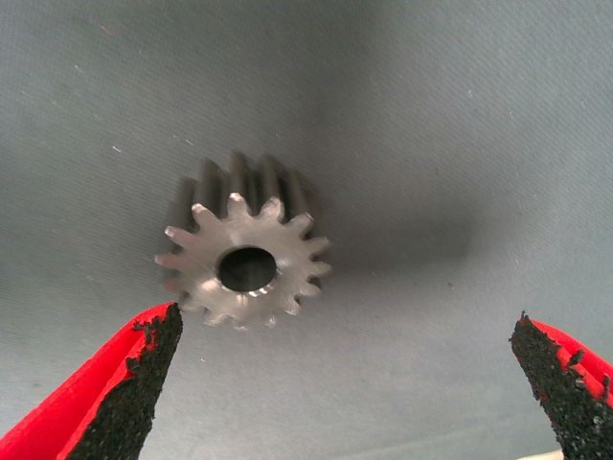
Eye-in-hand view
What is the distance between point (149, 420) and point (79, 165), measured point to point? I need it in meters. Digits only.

0.065

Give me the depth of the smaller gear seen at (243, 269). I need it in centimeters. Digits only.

9.9

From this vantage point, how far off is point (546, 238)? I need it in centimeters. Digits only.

13.9

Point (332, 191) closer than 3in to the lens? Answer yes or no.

no

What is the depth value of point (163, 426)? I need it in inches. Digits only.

6.7

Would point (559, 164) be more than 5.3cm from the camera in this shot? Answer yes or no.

yes

